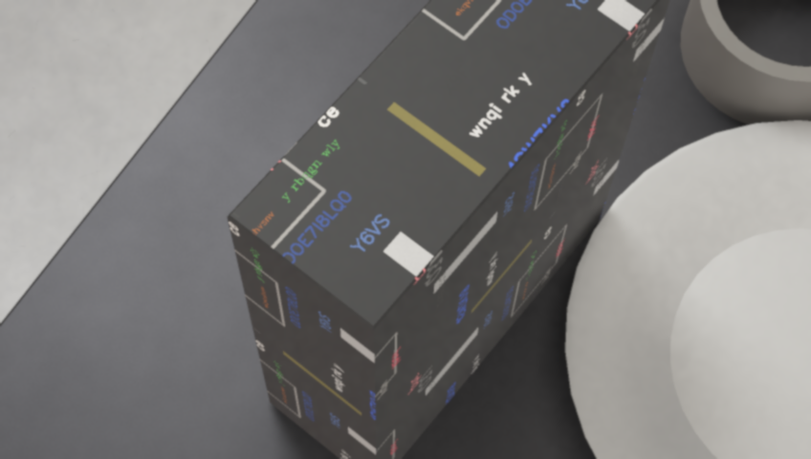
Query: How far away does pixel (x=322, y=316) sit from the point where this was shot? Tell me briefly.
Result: Looking through the camera, pixel (x=322, y=316) is about 50.7 cm away.
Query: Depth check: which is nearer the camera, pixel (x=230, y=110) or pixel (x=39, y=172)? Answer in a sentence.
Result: Comparing pixel (x=230, y=110) with pixel (x=39, y=172), the nearer to the camera is pixel (x=230, y=110).
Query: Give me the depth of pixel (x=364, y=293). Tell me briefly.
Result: The camera depth at pixel (x=364, y=293) is 48.3 cm.
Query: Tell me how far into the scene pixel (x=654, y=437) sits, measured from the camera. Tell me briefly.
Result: Pixel (x=654, y=437) lies at roughly 66.4 cm from the camera.
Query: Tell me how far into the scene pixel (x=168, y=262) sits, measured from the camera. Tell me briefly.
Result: The z-distance from the camera to pixel (x=168, y=262) is 70.5 cm.
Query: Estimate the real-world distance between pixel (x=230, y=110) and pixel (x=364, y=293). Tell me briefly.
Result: The distance from pixel (x=230, y=110) to pixel (x=364, y=293) is 27.5 cm.
